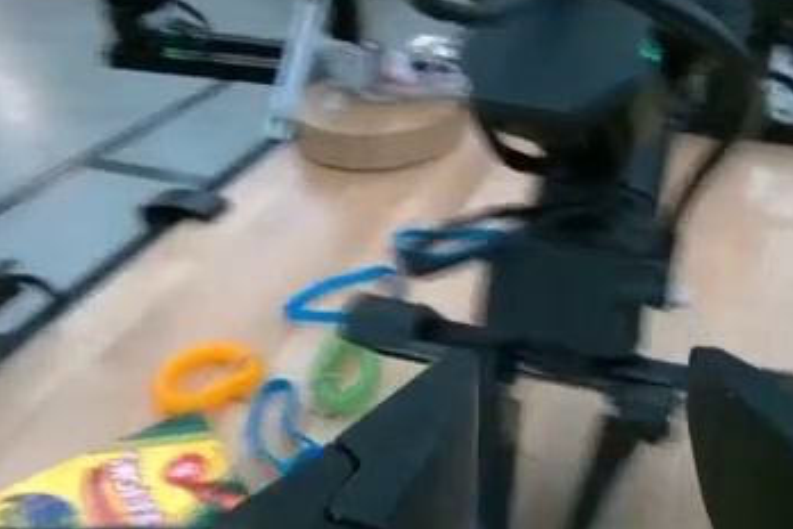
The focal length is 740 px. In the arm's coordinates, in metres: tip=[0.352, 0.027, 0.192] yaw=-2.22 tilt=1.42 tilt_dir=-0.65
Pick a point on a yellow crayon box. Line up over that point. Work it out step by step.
Yellow crayon box: pixel (153, 484)
Going straight down, the gripper lands: below the image
Gap right in the image ≈ -0.163 m
Gap up in the image ≈ 0.140 m
Image right, in the arm's axes = (cos(yaw), sin(yaw)) = (cos(-2.22), sin(-2.22)) = (-0.605, -0.797)
Image up, in the arm's axes = (-sin(yaw), cos(yaw)) = (0.797, -0.605)
Move = gap right · image right + gap up · image up = -0.163 · (-0.605, -0.797) + 0.140 · (0.797, -0.605) = (0.210, 0.045) m
Target = tip + move = (0.352, 0.027) + (0.210, 0.045) = (0.562, 0.072) m
Distance to move = √(0.210² + 0.045²) = 0.215 m
Lined up before moving (within 0.02 m)? 0.215 ≥ 0.02, so no
